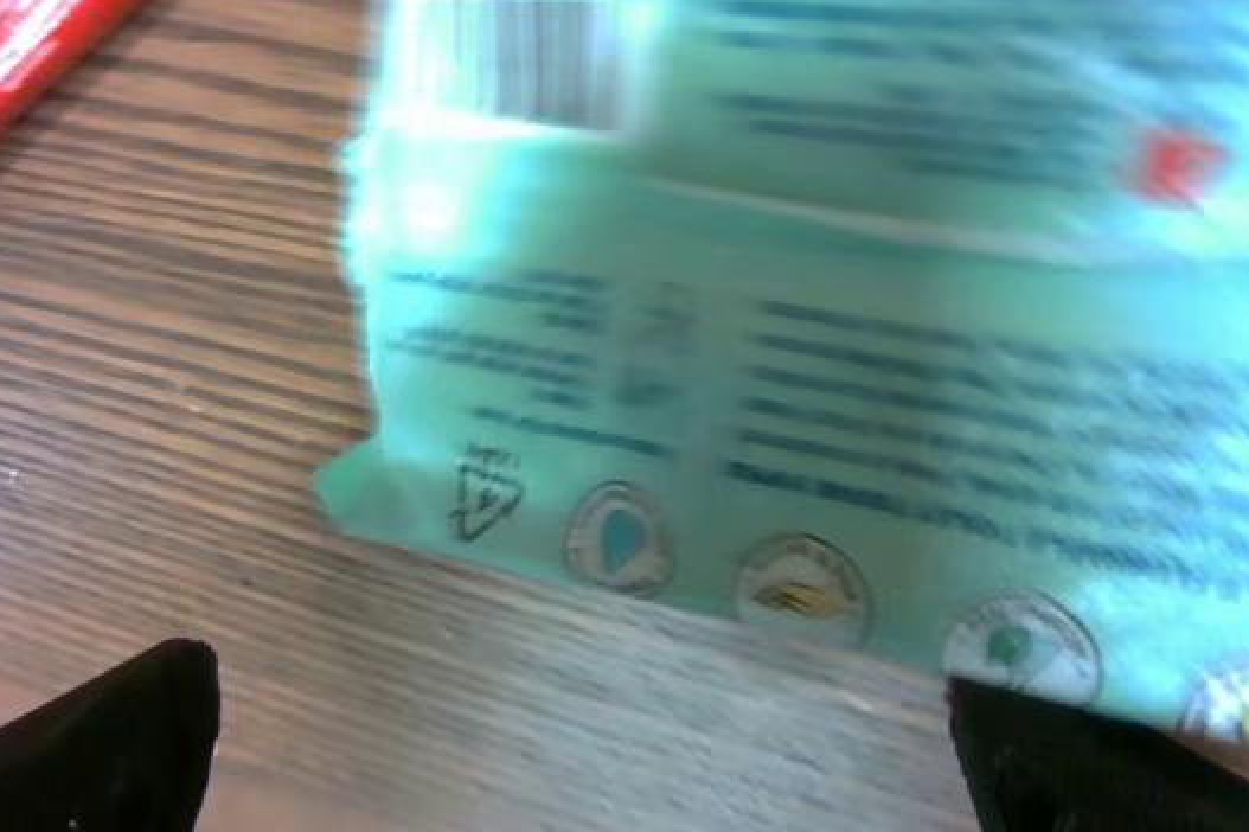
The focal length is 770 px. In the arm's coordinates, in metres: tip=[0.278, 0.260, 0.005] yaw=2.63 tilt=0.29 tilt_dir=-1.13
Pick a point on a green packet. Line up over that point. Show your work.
Green packet: at (963, 463)
Spot straight below the gripper: (615, 621)
Error right in the image ≈ 0.037 m
Error up in the image ≈ 0.034 m
Image right, in the arm's axes = (cos(yaw), sin(yaw)) = (cos(2.63), sin(2.63)) = (-0.872, 0.490)
Image up, in the arm's axes = (-sin(yaw), cos(yaw)) = (-0.490, -0.872)
Move = error right * image right + error up * image up = 0.037 * (-0.872, 0.490) + 0.034 * (-0.490, -0.872) = (-0.049, -0.012) m
Target = tip + move = (0.278, 0.260) + (-0.049, -0.012) = (0.229, 0.248) m
Length of the move = sqrt((-0.049)^2 + (-0.012)^2) = 0.050 m
Lined up already (within 0.02 m)? 0.050 >= 0.02, so no
